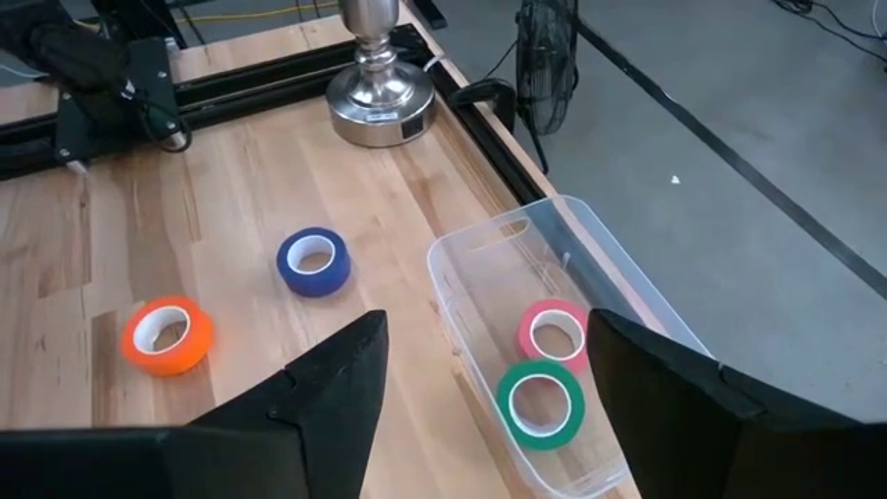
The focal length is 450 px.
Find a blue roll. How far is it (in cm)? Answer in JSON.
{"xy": [319, 283], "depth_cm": 39.1}
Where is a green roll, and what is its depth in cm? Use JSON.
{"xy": [546, 437], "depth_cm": 30.4}
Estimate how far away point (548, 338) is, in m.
0.365
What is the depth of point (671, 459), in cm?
7.4
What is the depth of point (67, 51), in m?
0.415
